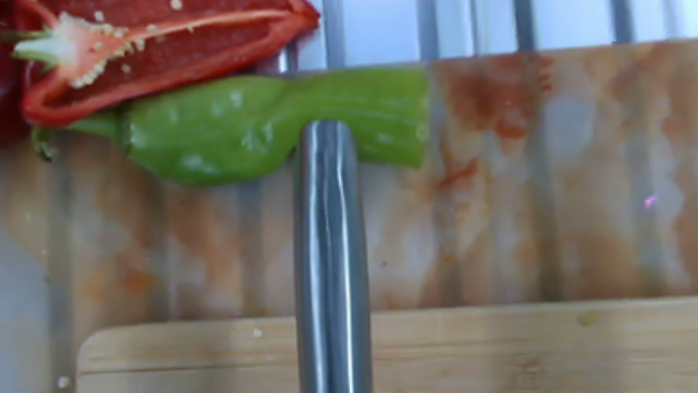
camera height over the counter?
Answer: 32.9 cm
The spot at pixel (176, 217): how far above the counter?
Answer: 0.0 cm
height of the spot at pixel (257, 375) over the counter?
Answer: 1.7 cm
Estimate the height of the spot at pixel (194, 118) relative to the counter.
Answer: 2.9 cm
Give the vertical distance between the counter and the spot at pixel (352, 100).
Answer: 2.9 cm
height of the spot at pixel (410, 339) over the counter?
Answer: 1.7 cm
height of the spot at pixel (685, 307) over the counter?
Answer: 1.6 cm
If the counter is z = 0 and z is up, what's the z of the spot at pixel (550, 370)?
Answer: 1.6 cm
